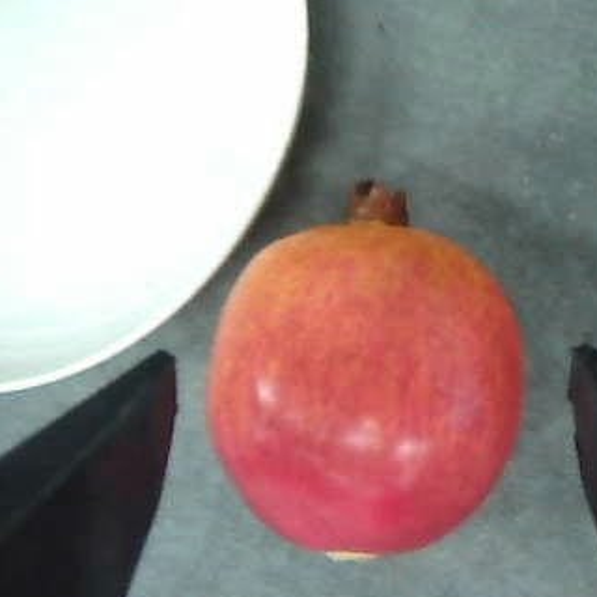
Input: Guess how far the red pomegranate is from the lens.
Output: 17.2 cm.
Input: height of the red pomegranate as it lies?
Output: 7.5 cm.
